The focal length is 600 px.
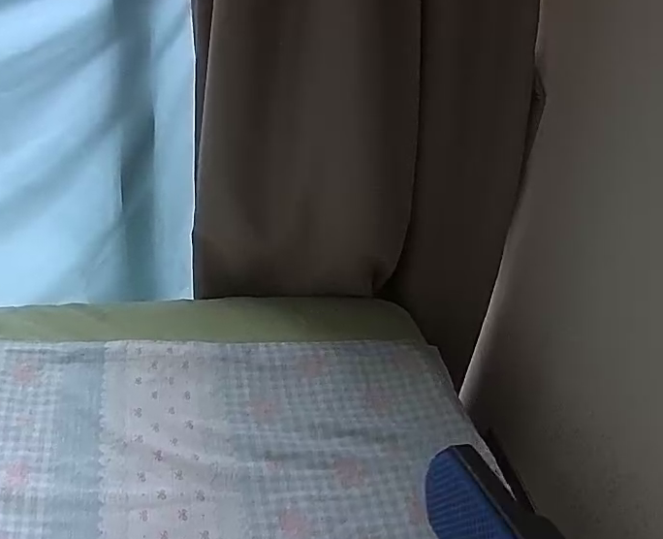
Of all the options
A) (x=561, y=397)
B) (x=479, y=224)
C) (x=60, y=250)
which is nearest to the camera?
(x=561, y=397)

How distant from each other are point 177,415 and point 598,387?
2.054 feet

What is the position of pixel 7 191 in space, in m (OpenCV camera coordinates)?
(-0.634, -0.161, 1.045)

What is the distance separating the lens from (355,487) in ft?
2.44

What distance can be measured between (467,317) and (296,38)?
610 mm

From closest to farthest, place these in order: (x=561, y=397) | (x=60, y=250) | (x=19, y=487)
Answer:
(x=19, y=487) → (x=561, y=397) → (x=60, y=250)

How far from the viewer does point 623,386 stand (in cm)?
77.1

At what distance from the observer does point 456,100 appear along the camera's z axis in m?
0.95

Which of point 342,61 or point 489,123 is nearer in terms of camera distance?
point 342,61

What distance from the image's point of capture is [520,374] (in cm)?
102.9

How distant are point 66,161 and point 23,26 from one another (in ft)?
0.93

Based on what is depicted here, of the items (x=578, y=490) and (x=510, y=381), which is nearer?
(x=578, y=490)

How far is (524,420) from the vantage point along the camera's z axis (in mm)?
1005

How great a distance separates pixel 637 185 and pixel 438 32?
0.39 metres

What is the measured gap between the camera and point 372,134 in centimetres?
93.0

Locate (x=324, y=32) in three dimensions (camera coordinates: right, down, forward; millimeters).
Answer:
(3, -346, 832)

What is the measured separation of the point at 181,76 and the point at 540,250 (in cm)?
71.6

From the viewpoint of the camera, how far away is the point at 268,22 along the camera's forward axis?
0.83m

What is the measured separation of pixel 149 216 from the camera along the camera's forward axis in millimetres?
1175

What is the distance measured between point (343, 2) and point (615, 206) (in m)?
0.48

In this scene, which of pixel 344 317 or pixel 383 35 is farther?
pixel 344 317

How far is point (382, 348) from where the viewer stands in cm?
98.5

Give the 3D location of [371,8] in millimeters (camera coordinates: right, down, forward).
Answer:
(76, -378, 817)
